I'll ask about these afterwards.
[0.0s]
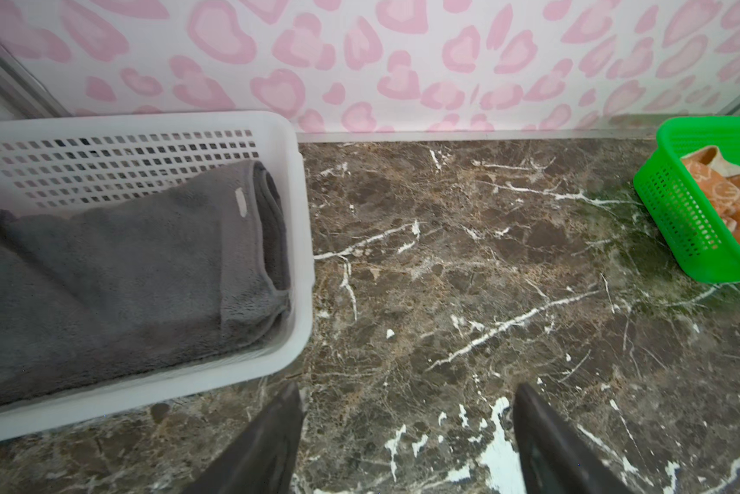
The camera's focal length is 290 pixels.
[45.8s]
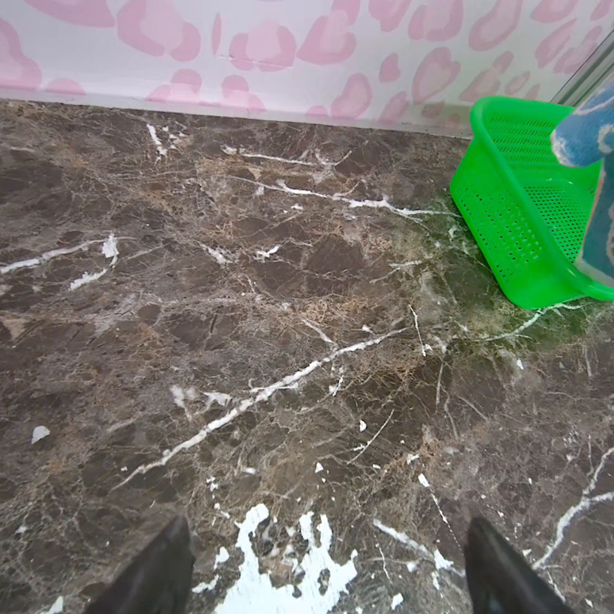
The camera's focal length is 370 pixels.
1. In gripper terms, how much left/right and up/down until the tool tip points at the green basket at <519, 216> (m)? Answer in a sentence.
You'd go 0.214 metres right and 0.010 metres up.
